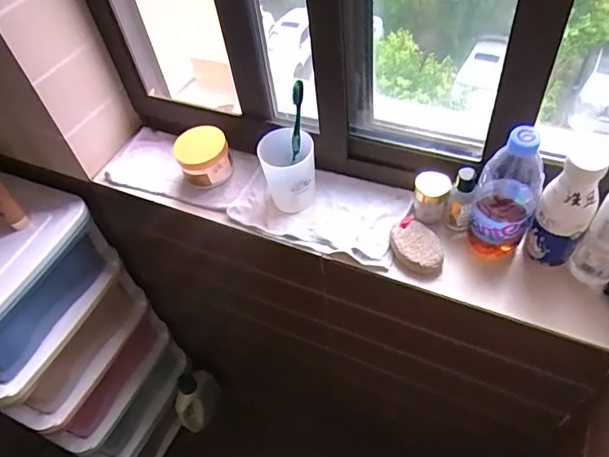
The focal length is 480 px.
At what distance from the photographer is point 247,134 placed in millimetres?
811

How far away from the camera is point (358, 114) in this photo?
0.718m

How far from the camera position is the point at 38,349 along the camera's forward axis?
875 millimetres

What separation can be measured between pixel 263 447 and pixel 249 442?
43 millimetres

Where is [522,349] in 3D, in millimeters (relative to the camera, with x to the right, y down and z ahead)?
(314, 174, 701)

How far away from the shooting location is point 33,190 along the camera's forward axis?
3.007 ft

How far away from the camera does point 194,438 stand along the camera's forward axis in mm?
1420

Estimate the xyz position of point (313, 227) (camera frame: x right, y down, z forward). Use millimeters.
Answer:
(13, -2, 721)

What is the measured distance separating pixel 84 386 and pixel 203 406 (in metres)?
0.459

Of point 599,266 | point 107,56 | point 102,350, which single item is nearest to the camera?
point 599,266

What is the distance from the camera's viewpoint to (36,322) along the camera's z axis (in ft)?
2.773

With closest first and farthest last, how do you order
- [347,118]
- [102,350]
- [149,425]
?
[347,118] → [102,350] → [149,425]

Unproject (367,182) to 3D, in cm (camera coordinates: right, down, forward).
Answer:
(9.8, -7.2, 75.9)

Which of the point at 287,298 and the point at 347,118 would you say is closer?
the point at 347,118

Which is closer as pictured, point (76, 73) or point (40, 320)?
point (76, 73)

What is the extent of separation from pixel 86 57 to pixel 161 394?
34.97 inches

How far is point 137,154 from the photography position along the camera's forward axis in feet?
2.859

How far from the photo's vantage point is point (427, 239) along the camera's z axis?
0.658 meters

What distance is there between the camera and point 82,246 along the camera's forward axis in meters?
0.895

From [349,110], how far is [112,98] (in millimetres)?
421

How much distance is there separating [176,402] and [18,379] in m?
0.521

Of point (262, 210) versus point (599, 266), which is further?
point (262, 210)
